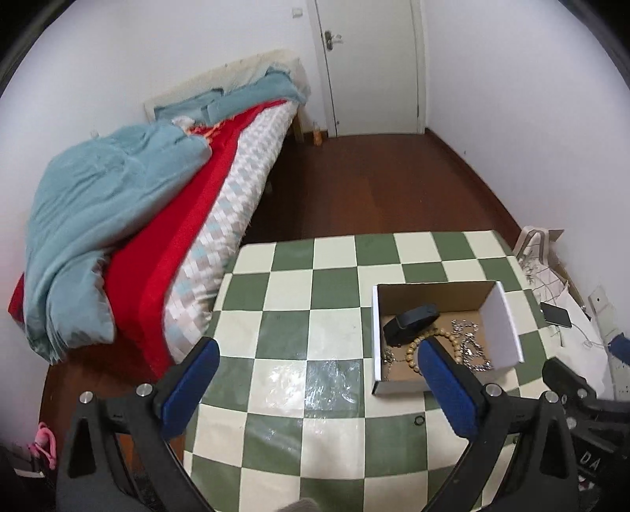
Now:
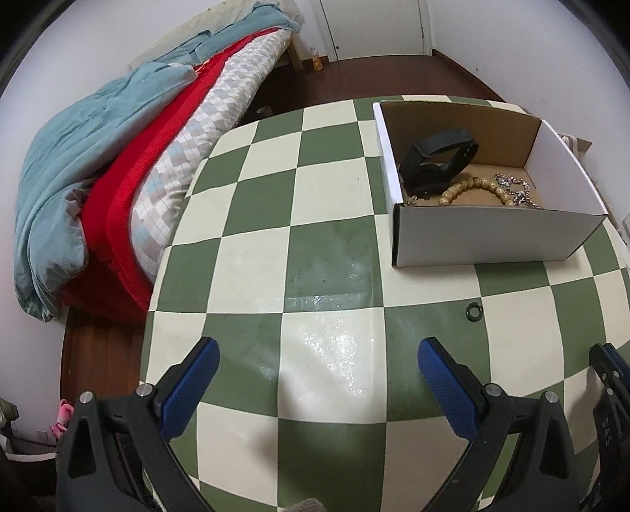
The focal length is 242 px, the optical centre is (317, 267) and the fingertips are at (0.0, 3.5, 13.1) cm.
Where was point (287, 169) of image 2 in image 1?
[302, 309]
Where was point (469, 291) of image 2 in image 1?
[418, 408]
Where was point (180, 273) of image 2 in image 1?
[221, 379]
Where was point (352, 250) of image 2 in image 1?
[348, 382]
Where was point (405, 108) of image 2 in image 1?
[393, 289]
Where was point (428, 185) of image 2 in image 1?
[401, 338]
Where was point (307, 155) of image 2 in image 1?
[317, 298]
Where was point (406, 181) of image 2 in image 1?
[386, 337]
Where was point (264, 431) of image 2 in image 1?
[290, 485]
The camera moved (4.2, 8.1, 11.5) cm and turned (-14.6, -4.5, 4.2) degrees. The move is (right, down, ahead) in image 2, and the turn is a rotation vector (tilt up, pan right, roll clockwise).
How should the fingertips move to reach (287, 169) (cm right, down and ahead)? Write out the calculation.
Match in image 1: (302, 309)
Lens distortion: too large to triangulate
Depth ≈ 25.8 cm
Right of the camera ≈ -3.4 cm
Down from the camera ≈ -11.2 cm
Offset = (right, down, depth) - fingertips = (-3.4, -11.2, 25.8) - (0.0, 3.5, 13.1) = (-3.4, -14.7, 12.7) cm
Between the fingers? no
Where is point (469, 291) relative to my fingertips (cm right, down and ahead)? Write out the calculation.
Match in image 1: (418, 408)
Lens distortion: too large to triangulate
Depth ≈ 15.3 cm
Right of the camera ≈ 11.3 cm
Down from the camera ≈ 1.8 cm
Offset = (right, down, depth) - fingertips = (11.3, 1.8, 15.3) - (0.0, 3.5, 13.1) = (11.3, -1.7, 2.2) cm
Between the fingers? no
